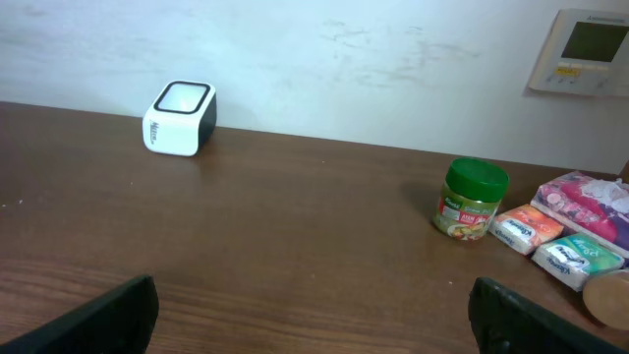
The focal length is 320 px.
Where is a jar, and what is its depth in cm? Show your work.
Position in the image: (473, 200)
Opposite edges: (454, 237), (484, 161)
Size in pixels = √((484 − 454)² + (237 − 161)²) = 82 px
Actual size ≈ 9.9 cm
Distance = focal length × actual size ÷ size in pixels = 320 × 9.9 ÷ 82 = 38.6 cm
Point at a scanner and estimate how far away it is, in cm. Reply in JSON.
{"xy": [181, 117], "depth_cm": 49.0}
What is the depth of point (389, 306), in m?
0.297
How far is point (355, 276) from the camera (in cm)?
32.5
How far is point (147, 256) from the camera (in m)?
0.322
